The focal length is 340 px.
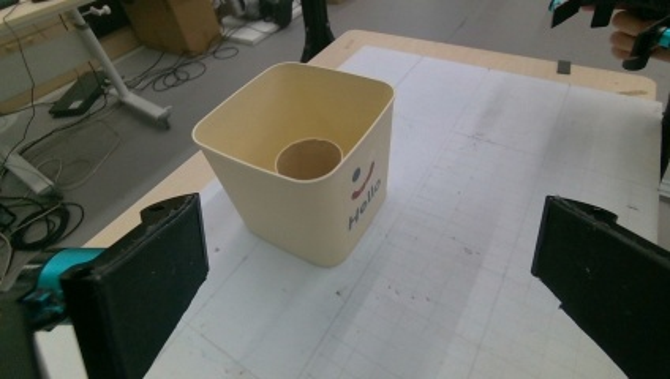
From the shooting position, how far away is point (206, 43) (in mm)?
2140

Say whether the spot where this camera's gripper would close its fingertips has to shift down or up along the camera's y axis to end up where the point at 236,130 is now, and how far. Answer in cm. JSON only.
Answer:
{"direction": "up", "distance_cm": 7.1}

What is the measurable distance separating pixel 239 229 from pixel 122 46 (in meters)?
2.294

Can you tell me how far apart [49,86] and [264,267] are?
2.253 meters

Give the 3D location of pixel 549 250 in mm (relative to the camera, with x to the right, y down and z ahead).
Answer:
(56, 16, 89)

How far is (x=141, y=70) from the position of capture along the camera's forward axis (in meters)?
2.120

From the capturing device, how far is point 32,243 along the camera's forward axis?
125.7cm

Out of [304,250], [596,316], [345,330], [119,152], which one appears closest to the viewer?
[596,316]

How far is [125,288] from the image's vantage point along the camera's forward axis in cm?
6.1

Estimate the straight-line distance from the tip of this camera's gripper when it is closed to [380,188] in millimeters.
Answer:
280

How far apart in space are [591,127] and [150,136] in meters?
1.712

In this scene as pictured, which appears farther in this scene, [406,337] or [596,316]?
[406,337]

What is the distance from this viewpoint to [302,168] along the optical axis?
403 mm

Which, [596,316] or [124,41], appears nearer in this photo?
[596,316]

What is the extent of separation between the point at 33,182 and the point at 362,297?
1645 millimetres

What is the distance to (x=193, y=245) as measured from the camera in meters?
0.086

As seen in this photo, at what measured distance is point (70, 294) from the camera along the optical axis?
0.055 meters

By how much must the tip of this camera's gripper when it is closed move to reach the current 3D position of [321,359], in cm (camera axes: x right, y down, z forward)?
(-2.2, 14.4, 19.1)

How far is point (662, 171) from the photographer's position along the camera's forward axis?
1.411 feet

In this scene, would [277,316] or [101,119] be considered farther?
[101,119]

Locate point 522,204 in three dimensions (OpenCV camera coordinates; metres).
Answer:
(0.221, 0.017, 0.404)

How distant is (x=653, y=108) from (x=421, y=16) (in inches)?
73.45

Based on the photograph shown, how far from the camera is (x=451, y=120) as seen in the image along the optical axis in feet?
1.719

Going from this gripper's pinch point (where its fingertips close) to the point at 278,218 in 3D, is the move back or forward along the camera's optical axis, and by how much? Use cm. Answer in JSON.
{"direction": "forward", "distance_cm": 21.9}

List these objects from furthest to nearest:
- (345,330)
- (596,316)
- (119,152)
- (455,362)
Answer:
(119,152), (345,330), (455,362), (596,316)

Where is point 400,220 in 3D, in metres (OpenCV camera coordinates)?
(0.077, 0.036, 0.404)

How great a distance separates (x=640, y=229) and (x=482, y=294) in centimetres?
19.6
